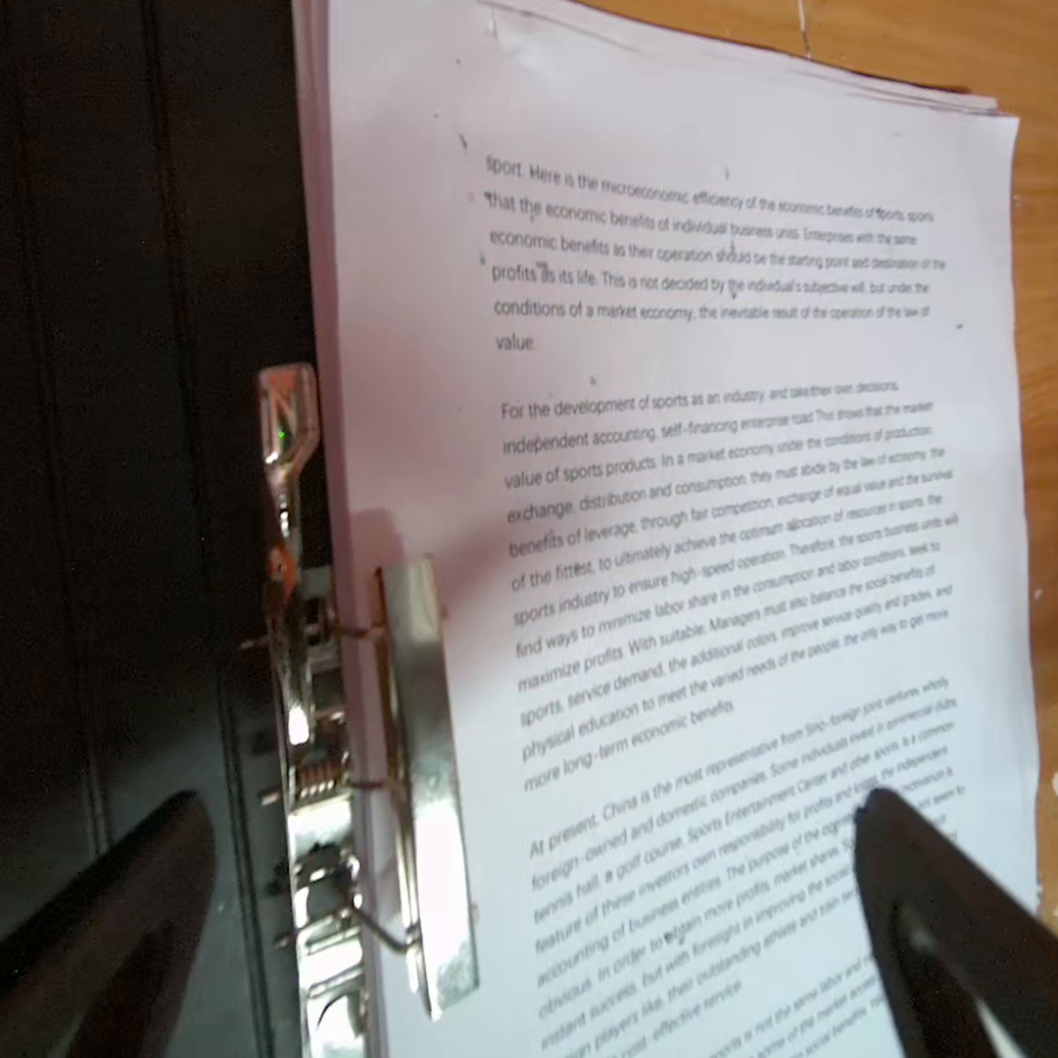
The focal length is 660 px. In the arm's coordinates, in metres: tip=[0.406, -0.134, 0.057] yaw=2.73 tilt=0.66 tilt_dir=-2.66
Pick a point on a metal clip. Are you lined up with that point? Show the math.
Metal clip: at (408, 777)
Going straight down, the gripper lands at: (469, 769)
Offset right in the image ≈ -0.010 m
Offset up in the image ≈ 0.001 m
Image right, in the arm's axes = (cos(yaw), sin(yaw)) = (cos(2.73), sin(2.73)) = (-0.916, 0.400)
Image up, in the arm's axes = (-sin(yaw), cos(yaw)) = (-0.400, -0.916)
Move = offset right × image right + offset up × image up = -0.010 × (-0.916, 0.400) + 0.001 × (-0.400, -0.916) = (0.009, -0.005) m
Goal = tip + move = (0.406, -0.134) + (0.009, -0.005) = (0.415, -0.139) m
Distance to move = √(0.009² + (-0.005)²) = 0.010 m
Lined up (within 0.02 m)? 0.010 < 0.02, so yes
